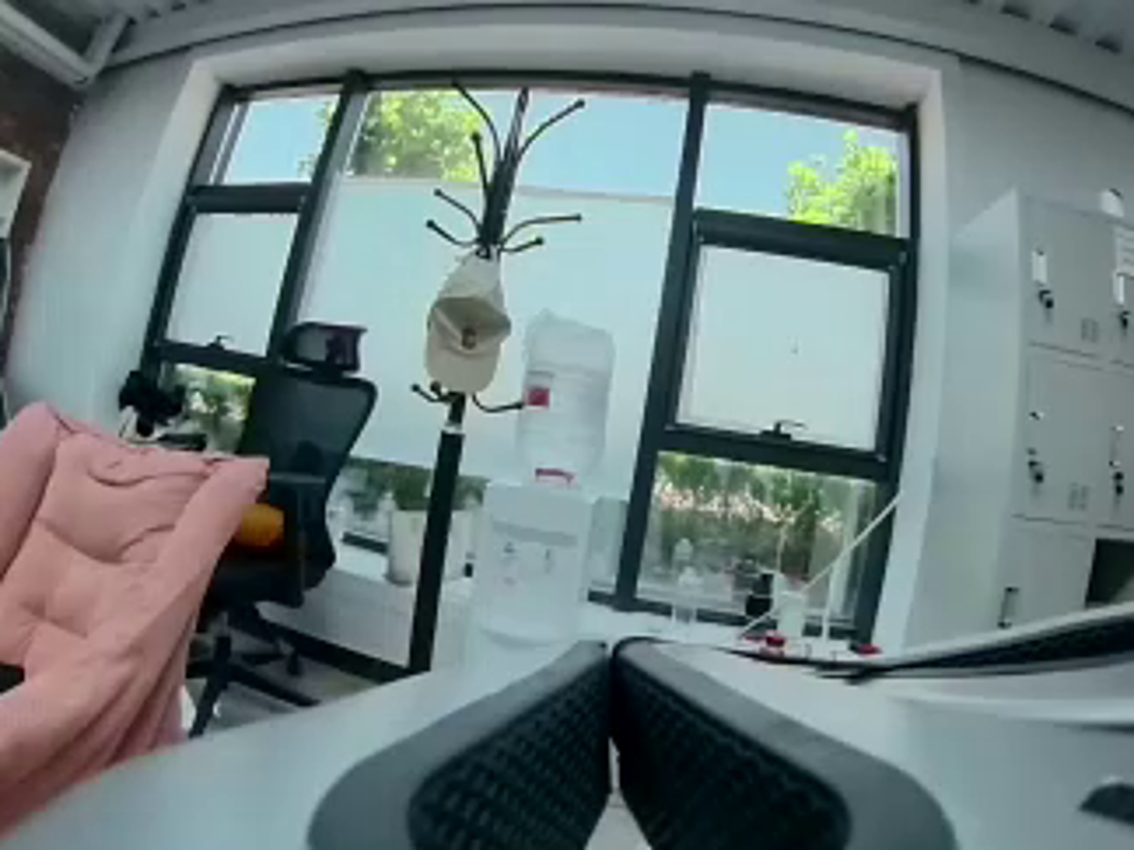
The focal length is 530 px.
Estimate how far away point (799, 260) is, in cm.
195.5
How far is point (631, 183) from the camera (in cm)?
209.2
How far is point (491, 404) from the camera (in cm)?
206.4
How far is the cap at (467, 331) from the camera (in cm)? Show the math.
Actual size ≈ 25.5 cm
Endpoints: (462, 389), (475, 257)
Size in the image = sqrt((475 - 462)^2 + (389 - 257)^2) = 133 px
Distance from the camera = focal length * actual size / size in the image = 530 * 25.5 / 133 = 101.6 cm
